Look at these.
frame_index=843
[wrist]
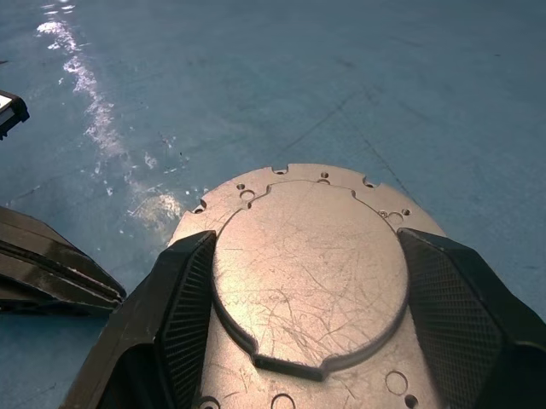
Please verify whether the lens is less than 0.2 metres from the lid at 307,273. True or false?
true

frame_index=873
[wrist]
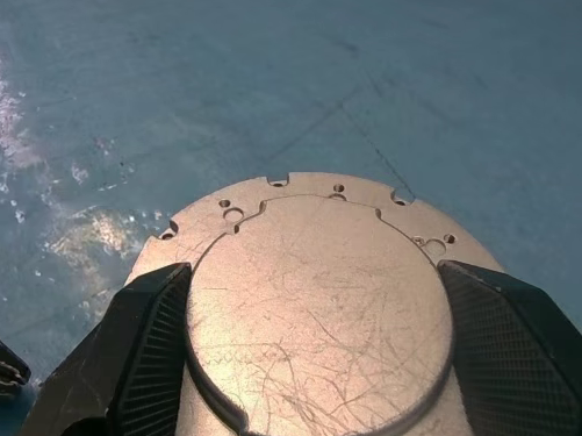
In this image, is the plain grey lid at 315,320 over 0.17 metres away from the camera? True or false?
false

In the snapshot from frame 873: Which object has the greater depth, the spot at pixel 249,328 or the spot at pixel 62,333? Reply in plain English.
Ranking the spot at pixel 249,328 and the spot at pixel 62,333 by depth, the farther comes out as the spot at pixel 62,333.

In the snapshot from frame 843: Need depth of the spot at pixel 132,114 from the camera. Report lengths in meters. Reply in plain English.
The depth of the spot at pixel 132,114 is 0.22 metres.

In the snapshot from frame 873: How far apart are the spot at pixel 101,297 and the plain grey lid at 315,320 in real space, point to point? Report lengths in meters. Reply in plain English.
The direct distance between the spot at pixel 101,297 and the plain grey lid at 315,320 works out to 0.08 metres.

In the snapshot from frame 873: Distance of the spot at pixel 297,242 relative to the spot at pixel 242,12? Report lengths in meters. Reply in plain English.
The spot at pixel 297,242 lies at a distance from the spot at pixel 242,12 of about 0.22 metres.

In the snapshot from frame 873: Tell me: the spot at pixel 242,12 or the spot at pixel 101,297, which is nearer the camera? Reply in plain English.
Of the spot at pixel 242,12 and the spot at pixel 101,297, the shallower in depth is the spot at pixel 101,297.

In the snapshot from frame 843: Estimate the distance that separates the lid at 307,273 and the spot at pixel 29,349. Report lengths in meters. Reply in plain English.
The actual distance between the lid at 307,273 and the spot at pixel 29,349 is close to 0.10 metres.

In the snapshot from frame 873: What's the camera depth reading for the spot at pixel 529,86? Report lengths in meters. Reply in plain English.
The image puts the spot at pixel 529,86 at a depth of 0.24 metres.

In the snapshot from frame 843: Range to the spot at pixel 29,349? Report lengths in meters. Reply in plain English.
Measured from the camera, the spot at pixel 29,349 is 0.12 metres away.

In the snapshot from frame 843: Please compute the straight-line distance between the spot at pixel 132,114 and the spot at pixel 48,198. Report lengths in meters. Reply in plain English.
Taking depth into account, the spot at pixel 132,114 and the spot at pixel 48,198 are 0.07 metres apart.

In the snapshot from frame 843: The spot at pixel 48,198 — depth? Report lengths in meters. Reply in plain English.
The camera sees the spot at pixel 48,198 at a depth of 0.17 metres.

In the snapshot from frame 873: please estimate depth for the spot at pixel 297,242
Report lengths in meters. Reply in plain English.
The range from the camera to the spot at pixel 297,242 is 0.11 metres.

